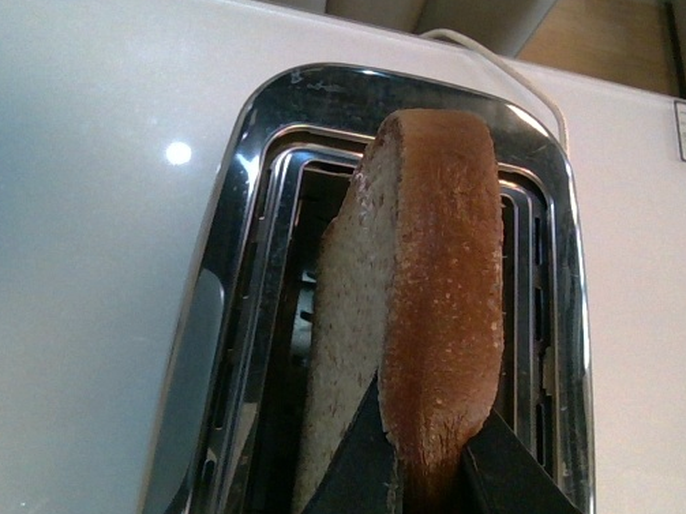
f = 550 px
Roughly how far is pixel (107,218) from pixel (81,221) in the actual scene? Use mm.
18 mm
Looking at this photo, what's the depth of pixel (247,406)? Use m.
0.185 m
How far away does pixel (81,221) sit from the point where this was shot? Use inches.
15.8 in
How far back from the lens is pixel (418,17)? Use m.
0.725 m
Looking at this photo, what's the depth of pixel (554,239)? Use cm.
22.3 cm
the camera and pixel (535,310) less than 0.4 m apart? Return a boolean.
True
